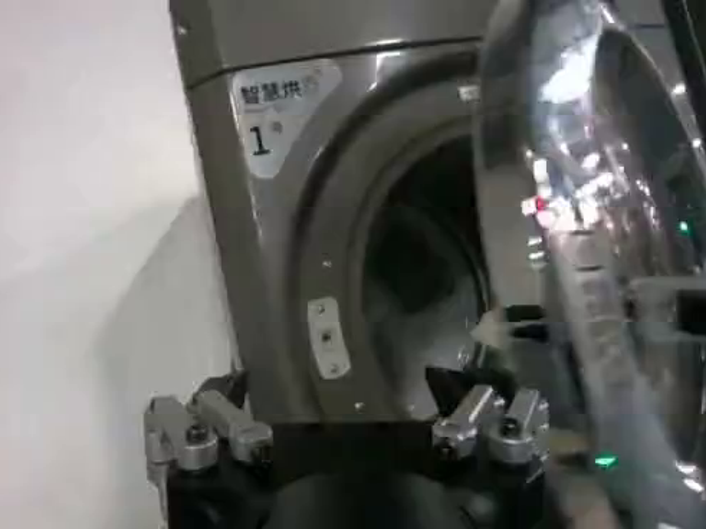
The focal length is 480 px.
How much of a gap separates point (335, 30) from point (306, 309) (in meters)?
0.321

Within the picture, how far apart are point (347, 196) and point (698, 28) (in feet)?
2.028

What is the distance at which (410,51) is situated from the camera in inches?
22.26

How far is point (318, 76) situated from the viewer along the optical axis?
53.1 centimetres

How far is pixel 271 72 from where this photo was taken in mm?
519

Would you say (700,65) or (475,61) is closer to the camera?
(475,61)

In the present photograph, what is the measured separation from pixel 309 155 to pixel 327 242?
96 millimetres

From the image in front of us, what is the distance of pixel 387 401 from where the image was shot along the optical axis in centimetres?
50.8

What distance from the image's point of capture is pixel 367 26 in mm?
556

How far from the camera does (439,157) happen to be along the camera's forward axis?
563 millimetres

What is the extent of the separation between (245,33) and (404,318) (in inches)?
14.32

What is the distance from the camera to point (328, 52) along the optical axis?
53.9 cm

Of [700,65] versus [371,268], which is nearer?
[371,268]

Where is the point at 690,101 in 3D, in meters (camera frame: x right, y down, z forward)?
(0.502, -0.243, 0.742)

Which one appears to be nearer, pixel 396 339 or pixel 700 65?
pixel 396 339

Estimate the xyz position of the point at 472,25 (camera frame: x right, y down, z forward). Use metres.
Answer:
(0.146, -0.295, 0.597)

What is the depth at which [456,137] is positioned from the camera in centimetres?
57.0

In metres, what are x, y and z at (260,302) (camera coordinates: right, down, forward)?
(-0.098, 0.040, 0.496)

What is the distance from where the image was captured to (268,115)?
0.512 meters

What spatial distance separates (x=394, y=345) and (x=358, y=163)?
0.673 feet

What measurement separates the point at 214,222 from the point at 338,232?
0.446 ft
